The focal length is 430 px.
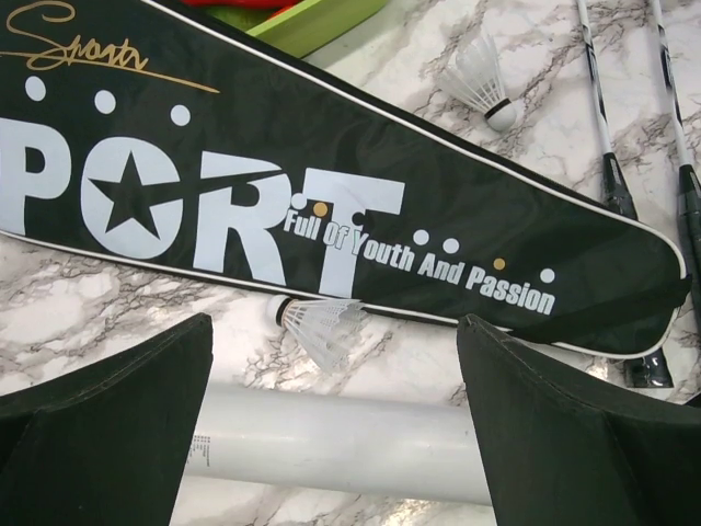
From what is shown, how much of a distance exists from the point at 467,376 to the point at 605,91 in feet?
1.35

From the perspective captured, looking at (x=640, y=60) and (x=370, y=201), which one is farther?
(x=640, y=60)

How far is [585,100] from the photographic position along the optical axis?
41.8cm

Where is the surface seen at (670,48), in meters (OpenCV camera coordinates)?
(0.321, -0.222, 0.429)

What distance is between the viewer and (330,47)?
17.69 inches

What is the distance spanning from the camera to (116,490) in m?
0.09

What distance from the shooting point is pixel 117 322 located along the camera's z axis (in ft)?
1.26

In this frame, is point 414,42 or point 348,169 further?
point 414,42

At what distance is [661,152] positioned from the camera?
40.0 cm

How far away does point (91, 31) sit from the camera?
13.27 inches

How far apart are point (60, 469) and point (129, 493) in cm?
2.7

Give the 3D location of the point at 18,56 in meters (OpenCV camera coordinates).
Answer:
(-0.280, -0.177, 0.354)

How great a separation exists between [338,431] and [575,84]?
39.6 centimetres

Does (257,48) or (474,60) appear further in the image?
(474,60)

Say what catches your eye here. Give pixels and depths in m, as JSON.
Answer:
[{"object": "bag", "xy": [219, 197], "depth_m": 0.365}]

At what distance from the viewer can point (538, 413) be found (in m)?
0.09

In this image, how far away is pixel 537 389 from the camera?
0.279 feet

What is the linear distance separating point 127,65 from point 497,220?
12.51 inches
